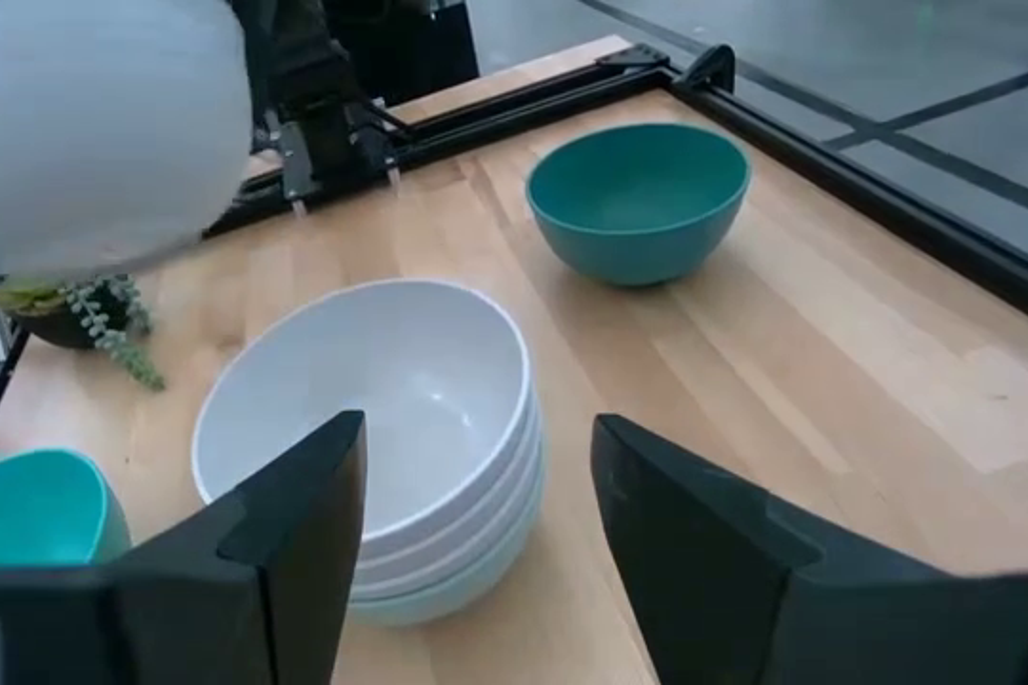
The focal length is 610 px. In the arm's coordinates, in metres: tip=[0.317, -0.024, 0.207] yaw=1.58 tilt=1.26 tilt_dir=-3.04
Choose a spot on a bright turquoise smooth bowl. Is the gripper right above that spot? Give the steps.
Bright turquoise smooth bowl: at (634, 191)
Where the gripper would land: below the picture
Gap right in the picture ~ 0.116 m
Gap up in the picture ~ 0.392 m
Picture right, in the arm's axes = (cos(yaw), sin(yaw)) = (cos(1.58), sin(1.58)) = (-0.009, 1.000)
Picture up, in the arm's axes = (-sin(yaw), cos(yaw)) = (-1.000, -0.009)
Move = gap right * picture right + gap up * picture up = 0.116 * (-0.009, 1.000) + 0.392 * (-1.000, -0.009) = (-0.393, 0.112) m
Target = tip + move = (0.317, -0.024) + (-0.393, 0.112) = (-0.076, 0.088) m
Length of the move = sqrt((-0.393)**2 + 0.112**2) = 0.409 m
Lined up (within 0.02 m)? 0.409 >= 0.02, so no
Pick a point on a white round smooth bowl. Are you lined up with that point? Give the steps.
White round smooth bowl: at (402, 351)
Where the gripper would land: below the picture
Gap right in the picture ~ -0.059 m
Gap up in the picture ~ 0.186 m
Picture right, in the arm's axes = (cos(yaw), sin(yaw)) = (cos(1.58), sin(1.58)) = (-0.009, 1.000)
Picture up, in the arm's axes = (-sin(yaw), cos(yaw)) = (-1.000, -0.009)
Move = gap right * picture right + gap up * picture up = -0.059 * (-0.009, 1.000) + 0.186 * (-1.000, -0.009) = (-0.185, -0.061) m
Target = tip + move = (0.317, -0.024) + (-0.185, -0.061) = (0.132, -0.085) m
Length of the move = sqrt((-0.185)**2 + (-0.061)**2) = 0.195 m
Lined up (within 0.02 m)? 0.195 >= 0.02, so no
